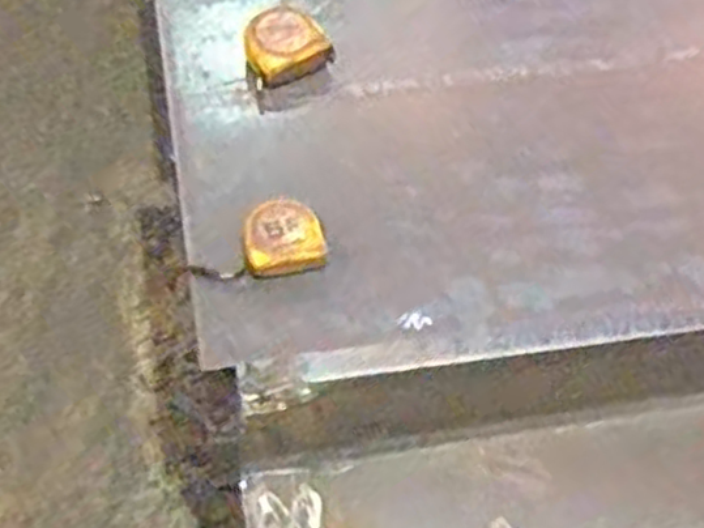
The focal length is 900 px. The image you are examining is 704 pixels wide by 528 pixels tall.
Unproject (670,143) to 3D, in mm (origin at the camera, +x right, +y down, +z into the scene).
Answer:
(321, -122, 904)

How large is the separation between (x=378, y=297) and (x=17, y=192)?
1078mm

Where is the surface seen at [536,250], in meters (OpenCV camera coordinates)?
(0.169, -0.013, 0.825)

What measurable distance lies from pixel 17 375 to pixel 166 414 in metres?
0.270

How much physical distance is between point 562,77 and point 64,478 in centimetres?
97.7

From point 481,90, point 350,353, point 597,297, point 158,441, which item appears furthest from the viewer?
point 158,441

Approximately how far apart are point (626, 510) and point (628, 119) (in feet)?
1.271

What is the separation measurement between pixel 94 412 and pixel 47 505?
16.5cm

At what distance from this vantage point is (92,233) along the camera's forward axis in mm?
1615

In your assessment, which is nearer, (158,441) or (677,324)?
(677,324)

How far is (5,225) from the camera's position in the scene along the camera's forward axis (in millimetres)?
1613

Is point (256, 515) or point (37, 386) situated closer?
point (256, 515)

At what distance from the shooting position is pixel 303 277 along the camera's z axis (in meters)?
0.778

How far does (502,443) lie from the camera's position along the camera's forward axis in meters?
0.898

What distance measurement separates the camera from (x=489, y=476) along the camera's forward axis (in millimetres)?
884

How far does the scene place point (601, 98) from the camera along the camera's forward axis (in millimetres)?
913

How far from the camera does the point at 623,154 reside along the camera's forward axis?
88.5 cm

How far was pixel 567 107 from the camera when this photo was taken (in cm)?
89.9

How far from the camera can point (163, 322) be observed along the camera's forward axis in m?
1.554

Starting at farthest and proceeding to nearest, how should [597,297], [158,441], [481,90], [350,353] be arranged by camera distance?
[158,441], [481,90], [597,297], [350,353]

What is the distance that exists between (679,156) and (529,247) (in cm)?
20.1

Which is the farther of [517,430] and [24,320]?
[24,320]

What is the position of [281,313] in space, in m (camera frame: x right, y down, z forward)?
(-0.060, 0.042, 0.763)
